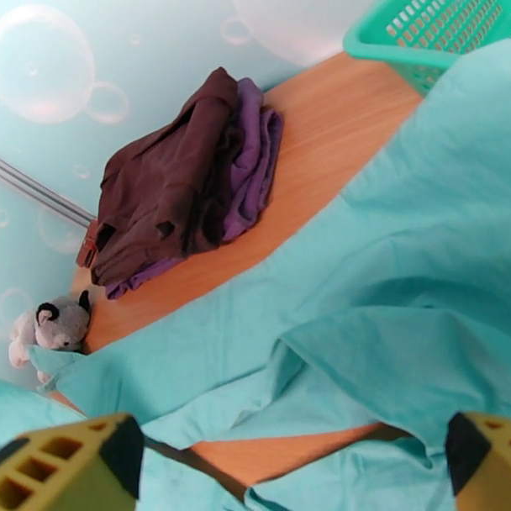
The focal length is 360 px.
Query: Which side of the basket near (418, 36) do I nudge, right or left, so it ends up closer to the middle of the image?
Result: Right.
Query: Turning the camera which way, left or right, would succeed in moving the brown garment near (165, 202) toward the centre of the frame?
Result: Left.
